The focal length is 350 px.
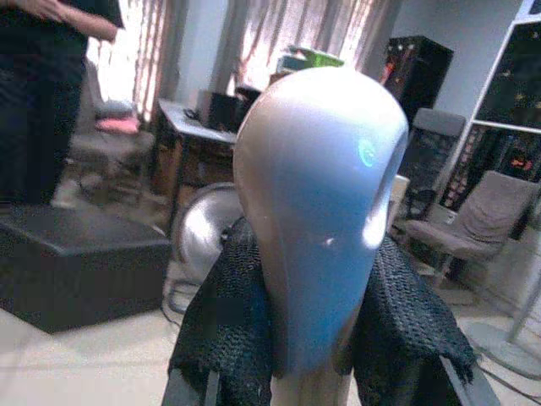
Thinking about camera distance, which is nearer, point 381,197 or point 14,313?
point 381,197

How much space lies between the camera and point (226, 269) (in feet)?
0.221

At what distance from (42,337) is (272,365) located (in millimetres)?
1153

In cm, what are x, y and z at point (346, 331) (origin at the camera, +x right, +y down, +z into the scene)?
(1.4, 2.5, 6.5)

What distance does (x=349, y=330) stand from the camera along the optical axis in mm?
65

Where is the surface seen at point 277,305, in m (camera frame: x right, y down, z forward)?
(0.001, 0.019, 0.063)

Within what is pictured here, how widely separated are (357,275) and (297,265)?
10 mm

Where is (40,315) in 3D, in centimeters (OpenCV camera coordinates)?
(-64.8, 31.9, 95.7)

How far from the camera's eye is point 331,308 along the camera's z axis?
0.060 meters

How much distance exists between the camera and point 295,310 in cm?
6.1

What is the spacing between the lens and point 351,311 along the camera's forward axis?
62 millimetres

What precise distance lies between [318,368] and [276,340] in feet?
0.037

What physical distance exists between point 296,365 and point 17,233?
111.3cm

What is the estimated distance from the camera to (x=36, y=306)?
0.954m

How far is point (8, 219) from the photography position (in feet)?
3.198

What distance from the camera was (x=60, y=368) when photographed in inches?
34.90

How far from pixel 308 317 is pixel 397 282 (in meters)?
0.019

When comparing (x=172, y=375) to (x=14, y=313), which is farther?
(x=14, y=313)

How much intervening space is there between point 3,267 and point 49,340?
24.3 cm

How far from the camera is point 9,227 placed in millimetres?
941
